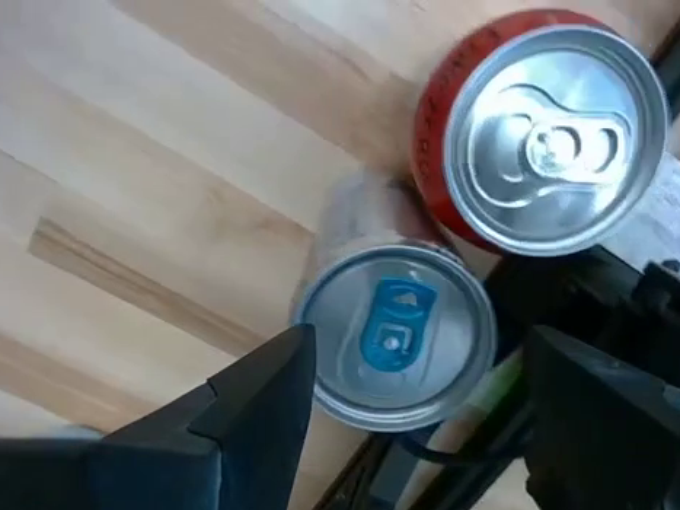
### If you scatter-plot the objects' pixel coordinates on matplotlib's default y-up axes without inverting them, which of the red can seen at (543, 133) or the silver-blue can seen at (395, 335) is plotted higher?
the silver-blue can

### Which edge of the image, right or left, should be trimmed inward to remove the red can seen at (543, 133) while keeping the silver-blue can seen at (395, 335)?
right

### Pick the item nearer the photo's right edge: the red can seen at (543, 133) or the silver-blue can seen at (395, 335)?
the red can

